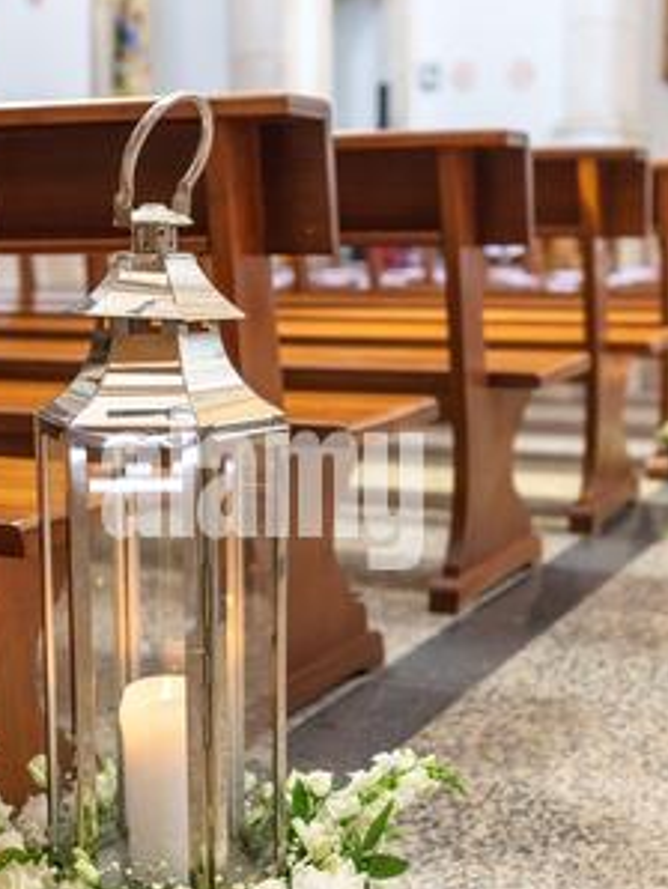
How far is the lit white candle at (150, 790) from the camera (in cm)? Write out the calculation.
Opposite edges: (152, 675), (157, 875)
True size ≈ 18.7 cm
Size in the image = √((157 - 152)² + (875 - 675)²) = 200 px
Focal length ≈ 1790 px
Distance = focal length · true size / size in the image = 1790 · 18.7 / 200 = 167.4 cm
